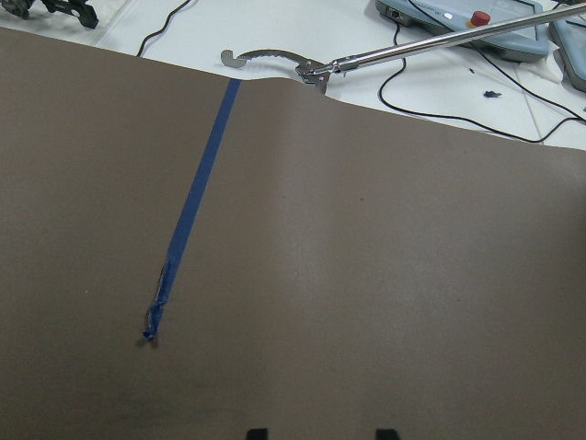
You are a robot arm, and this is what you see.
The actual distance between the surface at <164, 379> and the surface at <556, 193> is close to 350mm.
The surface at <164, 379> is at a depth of 225mm.
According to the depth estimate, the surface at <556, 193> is 373mm from the camera.
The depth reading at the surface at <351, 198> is 328mm.
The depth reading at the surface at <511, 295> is 298mm.
